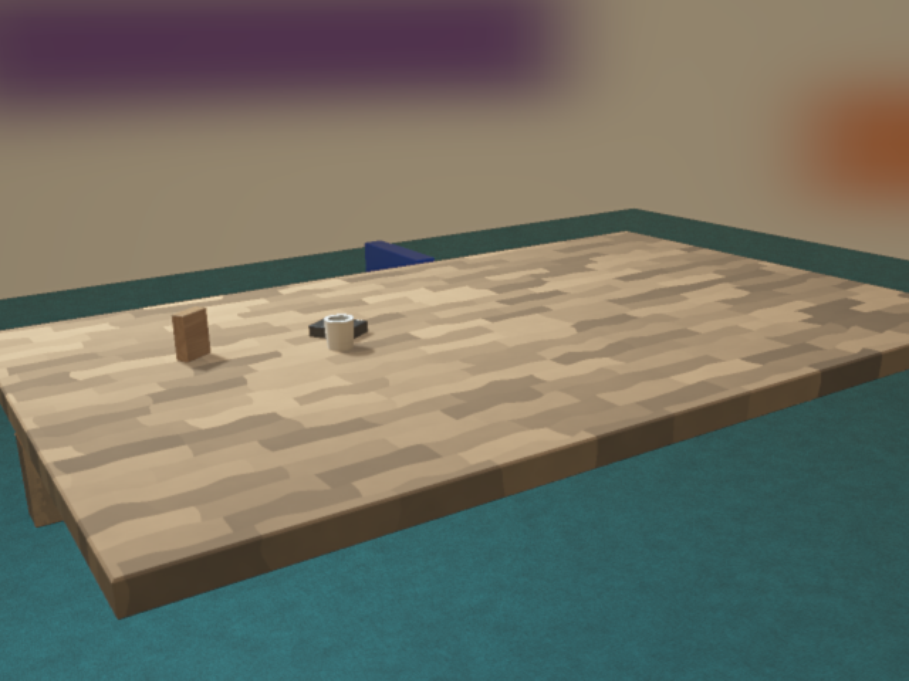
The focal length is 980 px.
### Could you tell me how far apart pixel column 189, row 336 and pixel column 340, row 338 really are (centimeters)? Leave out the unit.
15.7

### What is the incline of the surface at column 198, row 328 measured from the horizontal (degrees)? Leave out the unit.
90

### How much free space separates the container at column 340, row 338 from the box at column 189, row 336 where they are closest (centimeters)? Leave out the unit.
12.4

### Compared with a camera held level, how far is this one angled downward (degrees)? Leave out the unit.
17

